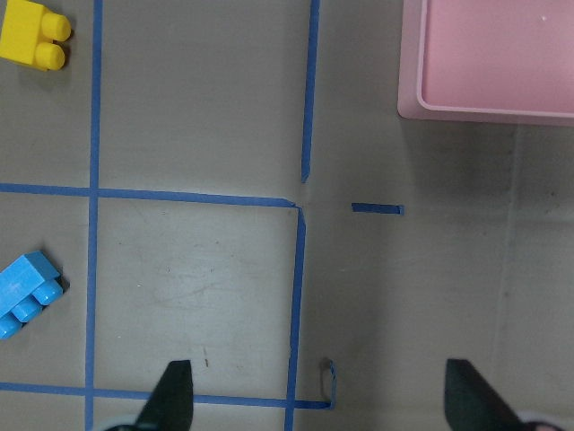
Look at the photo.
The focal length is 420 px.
What depth does the camera see the spot at pixel (314, 407) at? I need it in millimeters. Answer in JSON. Answer: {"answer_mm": 495}
What distance separates the spot at pixel (248, 110) from the camera? I need it in millimeters. Answer in JSON. Answer: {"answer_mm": 469}
How far does the spot at pixel (117, 96) lie from the point of view of this shot? I need it in millimeters. Answer in JSON. Answer: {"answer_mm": 468}
Tell me the distance from the viewpoint to the spot at pixel (440, 197). I need it in millimeters. Answer in JSON. Answer: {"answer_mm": 476}
